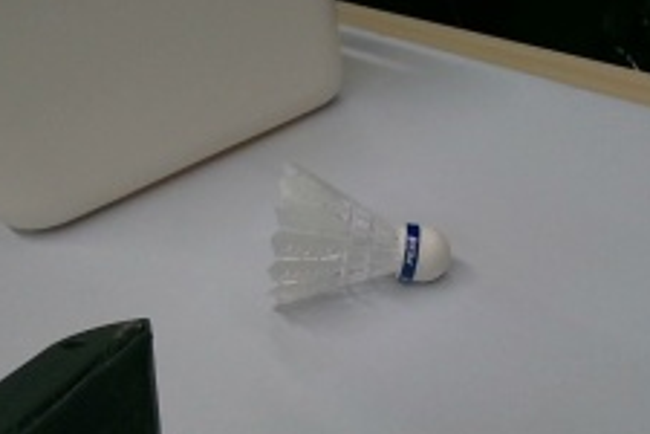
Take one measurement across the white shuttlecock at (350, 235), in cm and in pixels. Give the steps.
Physical size ≈ 7.5 cm
Opposite edges: (273, 235), (443, 235)
Size in pixels = 443 - 273 = 170 px
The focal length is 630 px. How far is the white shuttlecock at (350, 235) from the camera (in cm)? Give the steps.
Distance = focal length * physical size / size in pixels = 630 * 7.5 / 170 = 27.8 cm
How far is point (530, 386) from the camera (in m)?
0.231
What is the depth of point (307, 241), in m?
0.269
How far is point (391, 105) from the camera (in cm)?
43.4
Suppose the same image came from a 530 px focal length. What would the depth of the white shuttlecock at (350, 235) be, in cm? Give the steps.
Distance = focal length * physical size / size in pixels = 530 * 7.5 / 170 = 23.4 cm
